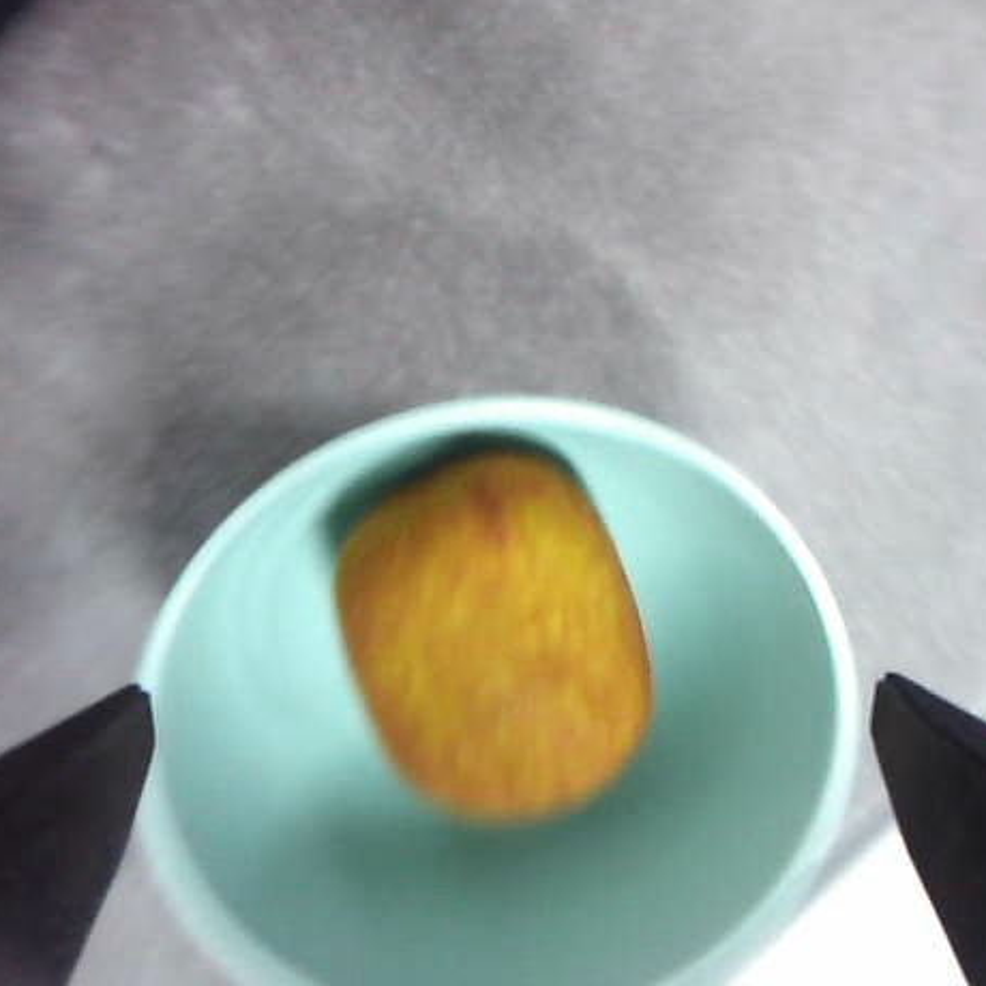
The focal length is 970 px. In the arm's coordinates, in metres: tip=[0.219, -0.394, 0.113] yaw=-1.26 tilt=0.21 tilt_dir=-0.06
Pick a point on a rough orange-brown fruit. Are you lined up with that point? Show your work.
Rough orange-brown fruit: pixel (496, 633)
Spot straight below the gripper: (504, 601)
Gap right in the image ~ -0.001 m
Gap up in the image ~ -0.006 m
Image right, in the arm's axes = (cos(yaw), sin(yaw)) = (cos(-1.26), sin(-1.26)) = (0.306, -0.952)
Image up, in the arm's axes = (-sin(yaw), cos(yaw)) = (0.952, 0.306)
Move = gap right * image right + gap up * image up = -0.001 * (0.306, -0.952) + (-0.006) * (0.952, 0.306) = (-0.006, -0.001) m
Target = tip + move = (0.219, -0.394) + (-0.006, -0.001) = (0.213, -0.395) m
Distance to move = sqrt((-0.006)**2 + (-0.001)**2) = 0.006 m
Lined up (within 0.02 m)? 0.006 < 0.02, so yes
